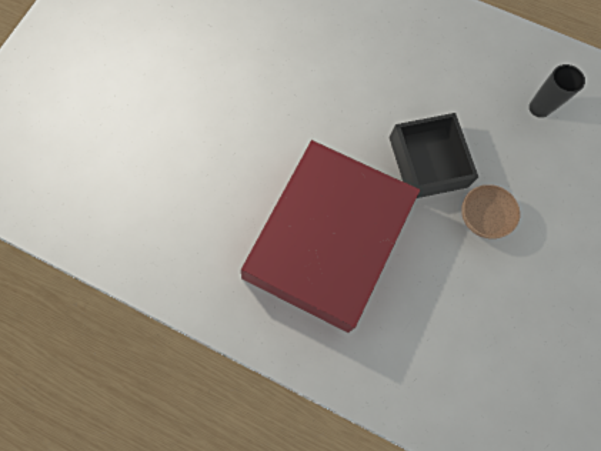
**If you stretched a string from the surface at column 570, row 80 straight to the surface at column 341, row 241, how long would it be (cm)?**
49.7

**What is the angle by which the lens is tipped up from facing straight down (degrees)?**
20

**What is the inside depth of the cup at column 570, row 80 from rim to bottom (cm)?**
8.4

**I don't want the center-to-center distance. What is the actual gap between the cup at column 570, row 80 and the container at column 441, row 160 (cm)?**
15.3

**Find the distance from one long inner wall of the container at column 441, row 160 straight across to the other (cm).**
9.4

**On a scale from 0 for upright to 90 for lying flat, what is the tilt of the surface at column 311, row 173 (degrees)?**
90

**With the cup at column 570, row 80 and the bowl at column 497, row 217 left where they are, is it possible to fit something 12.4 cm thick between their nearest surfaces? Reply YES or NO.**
YES.

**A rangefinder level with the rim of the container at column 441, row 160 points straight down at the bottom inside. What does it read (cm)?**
3.7

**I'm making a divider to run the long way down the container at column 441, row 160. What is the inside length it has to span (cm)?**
11.0

